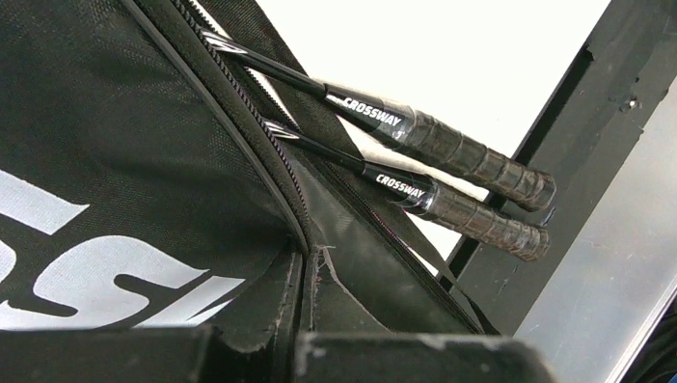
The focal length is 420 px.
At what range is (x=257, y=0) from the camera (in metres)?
0.171

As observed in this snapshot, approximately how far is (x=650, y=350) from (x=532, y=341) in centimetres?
60.9

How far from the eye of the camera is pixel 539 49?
28.3 centimetres

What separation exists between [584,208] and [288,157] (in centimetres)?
32.6

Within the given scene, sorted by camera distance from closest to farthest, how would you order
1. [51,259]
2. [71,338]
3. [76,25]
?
1. [71,338]
2. [76,25]
3. [51,259]

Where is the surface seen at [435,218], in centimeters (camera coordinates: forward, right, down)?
(25.6, 5.9, 1.7)

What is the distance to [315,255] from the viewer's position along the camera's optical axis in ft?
0.415

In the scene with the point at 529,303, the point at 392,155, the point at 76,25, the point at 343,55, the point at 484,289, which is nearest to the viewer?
the point at 76,25

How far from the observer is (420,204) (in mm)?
245

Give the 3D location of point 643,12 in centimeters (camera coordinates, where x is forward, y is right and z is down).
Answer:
(33.9, 23.9, -14.1)

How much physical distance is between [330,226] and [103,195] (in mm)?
105

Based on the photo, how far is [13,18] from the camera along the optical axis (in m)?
0.111

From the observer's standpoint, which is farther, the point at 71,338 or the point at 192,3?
the point at 192,3

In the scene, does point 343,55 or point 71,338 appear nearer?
point 71,338

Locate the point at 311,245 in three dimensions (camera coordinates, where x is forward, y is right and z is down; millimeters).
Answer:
(136, -9, 18)

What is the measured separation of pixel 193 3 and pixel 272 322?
127mm

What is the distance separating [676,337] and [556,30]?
86.1 cm

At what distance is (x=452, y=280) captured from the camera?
0.314m

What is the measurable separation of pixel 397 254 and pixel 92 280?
151mm

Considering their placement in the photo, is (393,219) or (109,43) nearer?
(109,43)

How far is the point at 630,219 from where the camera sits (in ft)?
1.539

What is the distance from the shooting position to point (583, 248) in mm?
428

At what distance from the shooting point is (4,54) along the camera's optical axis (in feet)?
0.376
